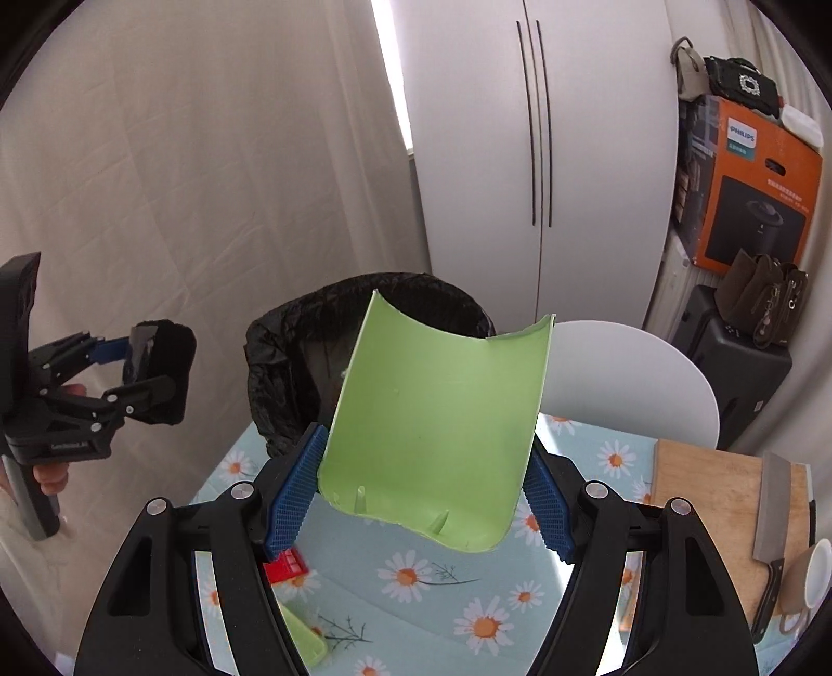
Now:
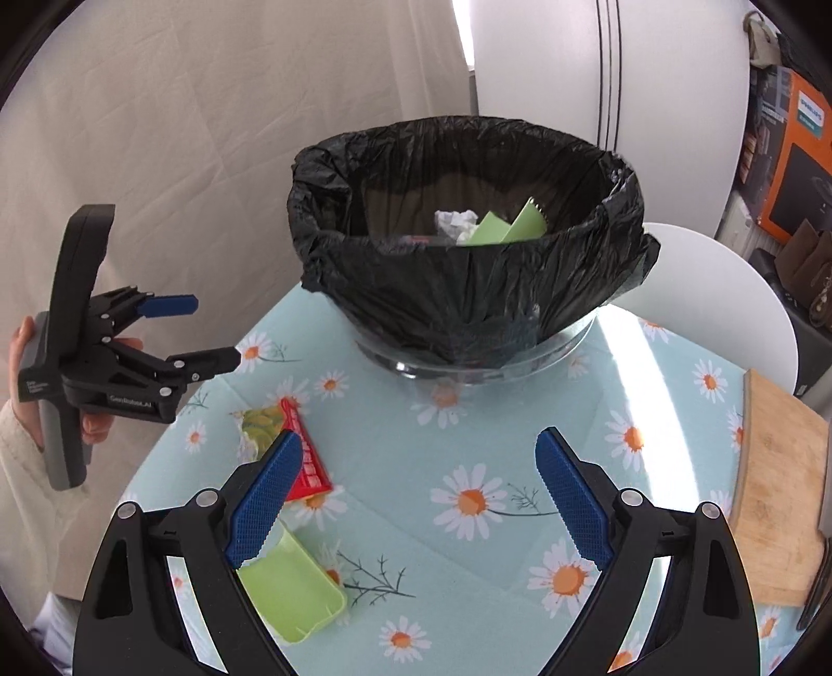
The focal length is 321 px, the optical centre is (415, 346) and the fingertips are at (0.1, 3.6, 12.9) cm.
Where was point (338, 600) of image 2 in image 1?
[321, 648]
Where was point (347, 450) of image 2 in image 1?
[317, 545]
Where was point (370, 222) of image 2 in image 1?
[313, 369]
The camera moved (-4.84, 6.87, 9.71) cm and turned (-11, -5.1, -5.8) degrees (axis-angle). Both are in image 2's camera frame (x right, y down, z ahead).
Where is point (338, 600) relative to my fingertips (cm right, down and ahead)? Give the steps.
In image 1: (321, 648)
Lens distortion: too large to triangulate
Depth ≈ 18.5 cm
Right of the camera ≈ -6.0 cm
Down from the camera ≈ 19.7 cm
Offset = (right, down, depth) - fingertips = (-6.0, 19.7, 18.5) - (0.1, 3.6, 12.9) = (-6.1, 16.1, 5.6) cm
Between the fingers? no
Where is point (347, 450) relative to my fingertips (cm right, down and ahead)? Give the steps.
In image 1: (317, 545)
Lens distortion: too large to triangulate
Depth ≈ 27.1 cm
Right of the camera ≈ -6.1 cm
Down from the camera ≈ 9.3 cm
Offset = (right, down, depth) - fingertips = (-6.1, 9.3, 27.1) - (0.1, 3.6, 12.9) = (-6.2, 5.7, 14.2) cm
Between the fingers? no
